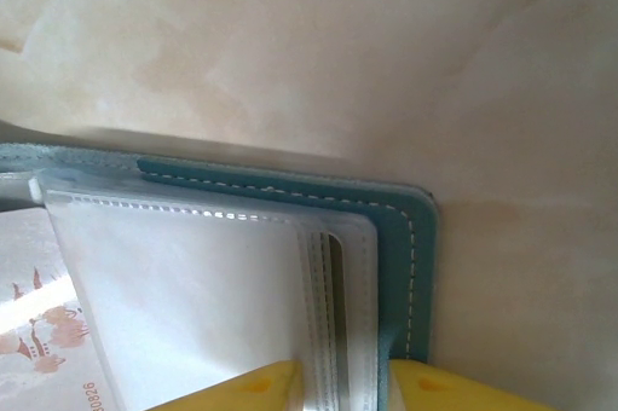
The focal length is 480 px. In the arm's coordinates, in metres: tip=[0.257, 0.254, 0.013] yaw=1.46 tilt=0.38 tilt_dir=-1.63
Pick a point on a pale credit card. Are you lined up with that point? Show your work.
Pale credit card: at (12, 380)
Where the gripper would land: (346, 381)
Gap right in the image ≈ -0.083 m
Gap up in the image ≈ -0.018 m
Image right, in the arm's axes = (cos(yaw), sin(yaw)) = (cos(1.46), sin(1.46)) = (0.111, 0.994)
Image up, in the arm's axes = (-sin(yaw), cos(yaw)) = (-0.994, 0.111)
Move = gap right · image right + gap up · image up = -0.083 · (0.111, 0.994) + (-0.018) · (-0.994, 0.111) = (0.009, -0.085) m
Target = tip + move = (0.257, 0.254) + (0.009, -0.085) = (0.266, 0.169) m
Length of the move = √(0.009² + (-0.085)²) = 0.085 m
Lined up (within 0.02 m)? 0.085 ≥ 0.02, so no
